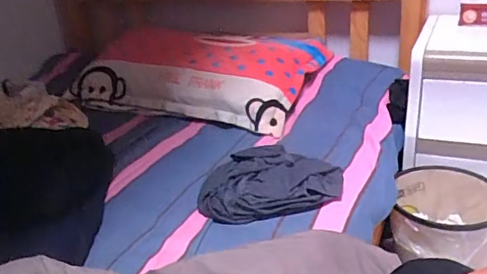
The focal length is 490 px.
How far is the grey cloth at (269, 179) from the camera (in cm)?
91.6
